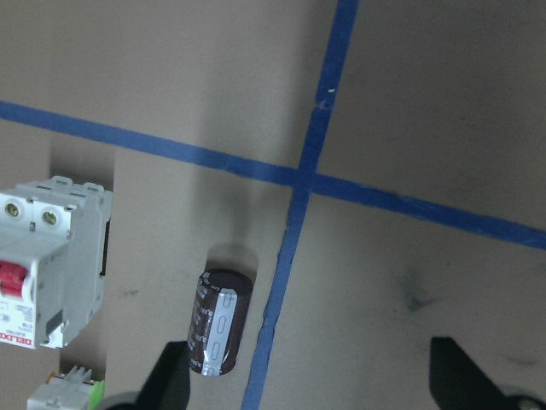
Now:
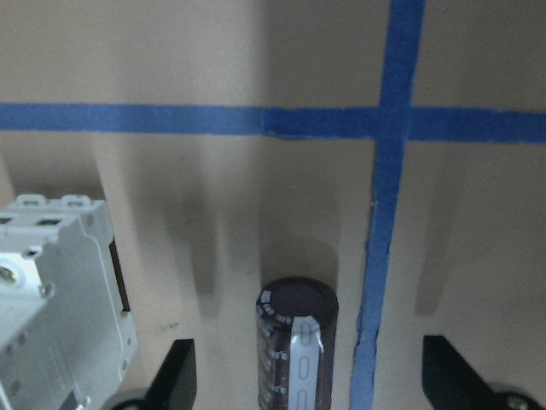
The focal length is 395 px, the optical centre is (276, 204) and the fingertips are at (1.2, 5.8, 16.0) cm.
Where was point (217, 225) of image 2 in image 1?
[182, 225]
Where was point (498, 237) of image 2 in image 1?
[359, 264]
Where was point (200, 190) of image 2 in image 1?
[176, 199]
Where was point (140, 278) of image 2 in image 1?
[118, 252]
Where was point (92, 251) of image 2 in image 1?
[97, 222]
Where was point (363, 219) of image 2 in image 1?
[278, 237]
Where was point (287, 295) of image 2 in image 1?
[220, 276]
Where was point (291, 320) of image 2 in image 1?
[219, 289]
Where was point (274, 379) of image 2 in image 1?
[199, 330]
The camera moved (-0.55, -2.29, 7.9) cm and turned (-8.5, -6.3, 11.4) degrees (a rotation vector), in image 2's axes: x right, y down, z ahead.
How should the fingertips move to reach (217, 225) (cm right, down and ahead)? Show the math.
Same point in image 1: (182, 225)
Lens distortion: small
Without the rotation = (182, 225) rotated by (8.5, 6.3, -11.4) degrees = (227, 180)
Disparity in y = 180 − 225 = -45 px
Pixels from centre = 180 − 204 = -24 px
Depth = (focal length × move down − pixels from centre × move ahead) / disparity = (395 × (-2.29) − (-24) × 7.9) / (-45) = (-904.55 − (-189.6)) / (-45) = -714.95 / (-45) = 15.9 cm
Right of the camera = (x − centre x) × depth / focal length = (217 − 276) × 15.9 / 395 = -2.4 cm
Down from the camera = (y − centre y) × depth / focal length = (225 − 204) × 15.9 / 395 = 0.8 cm
From the fingertips = (right, down, depth) − fingertips = (-2.4, 0.8, 15.9) − (1.2, 5.8, 16.0) = (-3.6, -5.0, -0.1) cm
Would the fingertips close on that exact spot? no
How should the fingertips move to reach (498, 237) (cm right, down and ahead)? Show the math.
Same point in image 1: (359, 264)
Lens distortion: small
Without the rotation = (359, 264) rotated by (8.5, 6.3, -11.4) degrees = (409, 184)
Disparity in x = 409 − 498 = -89 px
Pixels from centre = 409 − 276 = 133 px
Depth = (focal length × move right − pixels from centre × move ahead) / disparity = (395 × (-0.55) − 133 × 7.9) / (-89) = (-217.25 − 1050.7) / (-89) = -1267.95 / (-89) = 14.2 cm
Right of the camera = (x − centre x) × depth / focal length = (498 − 276) × 14.2 / 395 = 8.0 cm
Down from the camera = (y − centre y) × depth / focal length = (237 − 204) × 14.2 / 395 = 1.2 cm
From the fingertips = (right, down, depth) − fingertips = (8.0, 1.2, 14.2) − (1.2, 5.8, 16.0) = (6.8, -4.6, -1.8) cm
Would the fingertips close on that exact spot? no
